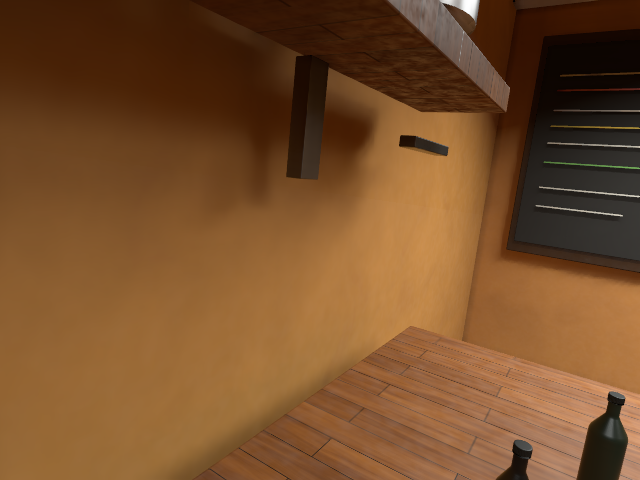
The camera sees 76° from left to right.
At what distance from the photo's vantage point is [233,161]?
1092mm

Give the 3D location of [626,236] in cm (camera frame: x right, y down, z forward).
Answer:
(228.1, -2.6, 307.1)

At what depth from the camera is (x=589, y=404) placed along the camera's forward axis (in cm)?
134.9

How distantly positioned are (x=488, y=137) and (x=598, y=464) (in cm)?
293.6

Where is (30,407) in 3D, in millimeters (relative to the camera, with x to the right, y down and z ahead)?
(-543, 314, 774)

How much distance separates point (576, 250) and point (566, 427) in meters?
2.475

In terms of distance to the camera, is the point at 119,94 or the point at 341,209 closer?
the point at 119,94

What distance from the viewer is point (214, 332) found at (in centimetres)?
114.4

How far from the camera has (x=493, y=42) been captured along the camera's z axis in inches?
118.27

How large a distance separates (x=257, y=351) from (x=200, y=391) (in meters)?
0.231

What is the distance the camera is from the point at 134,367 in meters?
0.949

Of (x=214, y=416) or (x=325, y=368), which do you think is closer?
(x=214, y=416)

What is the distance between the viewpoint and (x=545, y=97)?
3.279 meters

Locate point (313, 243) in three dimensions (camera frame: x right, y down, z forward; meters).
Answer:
(-0.023, 0.013, 1.482)

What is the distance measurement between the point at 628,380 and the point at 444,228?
6.553 ft

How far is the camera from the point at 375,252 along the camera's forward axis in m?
1.937

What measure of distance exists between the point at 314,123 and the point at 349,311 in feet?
3.241

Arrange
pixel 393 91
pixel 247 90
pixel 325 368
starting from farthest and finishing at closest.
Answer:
pixel 325 368 > pixel 393 91 > pixel 247 90

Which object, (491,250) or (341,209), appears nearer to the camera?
(341,209)

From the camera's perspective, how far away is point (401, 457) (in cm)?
100.5

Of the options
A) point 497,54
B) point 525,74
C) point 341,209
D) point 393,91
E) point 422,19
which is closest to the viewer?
point 422,19

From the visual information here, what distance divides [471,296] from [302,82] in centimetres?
328.3

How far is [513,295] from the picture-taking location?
362.4 cm
